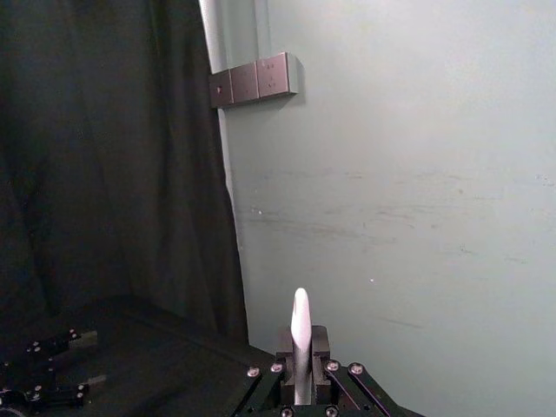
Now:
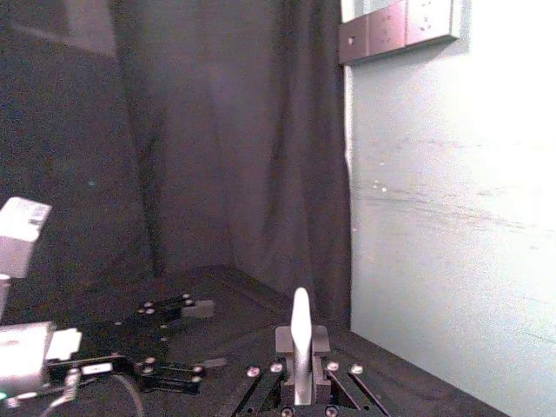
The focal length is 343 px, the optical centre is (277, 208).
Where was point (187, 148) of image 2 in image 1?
[73, 191]
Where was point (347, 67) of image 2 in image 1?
[219, 110]
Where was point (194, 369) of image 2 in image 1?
[77, 388]
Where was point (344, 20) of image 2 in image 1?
[213, 71]
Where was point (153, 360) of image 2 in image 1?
[40, 387]
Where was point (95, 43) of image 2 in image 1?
out of view
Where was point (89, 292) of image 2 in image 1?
out of view
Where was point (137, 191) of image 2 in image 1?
[23, 236]
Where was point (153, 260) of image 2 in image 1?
[46, 300]
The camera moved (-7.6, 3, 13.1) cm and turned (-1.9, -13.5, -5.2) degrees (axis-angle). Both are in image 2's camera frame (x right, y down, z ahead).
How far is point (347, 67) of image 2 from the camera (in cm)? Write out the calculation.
Same point in image 1: (219, 110)
Lens distortion: small
Corrected for the turn = (219, 110) rotated by (1.9, 13.5, 5.2) degrees = (310, 97)
Disparity in x = 310 - 347 = -37 px
Pixels from centre = 310 - 277 = 33 px
Depth = (focal length * move right - pixels from centre * move ahead) / disparity = (343 * (-7.6) - 33 * 13.1) / (-37) = (-2606.8 - 432.3) / (-37) = -3039.1 / (-37) = 82.1 cm
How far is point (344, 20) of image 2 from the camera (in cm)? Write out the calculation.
Same point in image 1: (213, 71)
Lens distortion: small
Corrected for the turn = (213, 71) rotated by (1.9, 13.5, 5.2) degrees = (307, 58)
Disparity in y = 58 - 20 = 38 px
Pixels from centre = 58 - 208 = -150 px
Depth = (focal length * move down - pixels from centre * move ahead) / disparity = (343 * 3 - (-150) * 13.1) / 38 = (1029 - (-1965)) / 38 = 2994 / 38 = 78.8 cm
